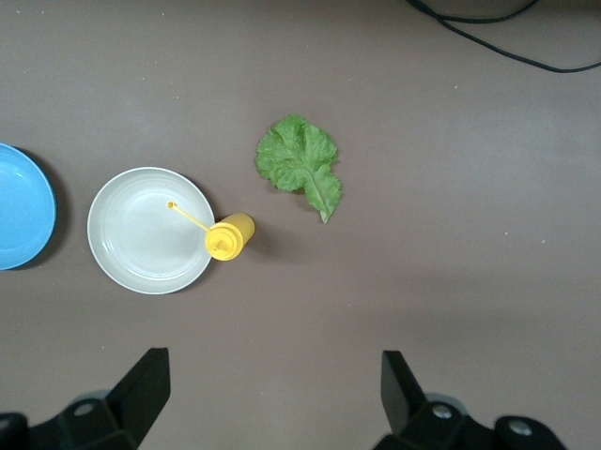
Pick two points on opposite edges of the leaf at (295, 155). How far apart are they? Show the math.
Physical size: about 14.3 cm
Edges: (266, 134), (340, 188)
Size in the image = sqrt((340 - 266)^2 + (188 - 134)^2) = 92 px
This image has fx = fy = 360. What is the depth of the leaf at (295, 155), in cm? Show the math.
Depth = focal length * physical size / size in the image = 360 * 14.3 / 92 = 56.0 cm
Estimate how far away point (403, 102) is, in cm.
56.6
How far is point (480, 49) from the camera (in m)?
0.56
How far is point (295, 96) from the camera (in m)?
0.56
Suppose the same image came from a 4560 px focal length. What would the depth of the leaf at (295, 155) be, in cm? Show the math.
Depth = focal length * physical size / size in the image = 4560 * 14.3 / 92 = 708.8 cm
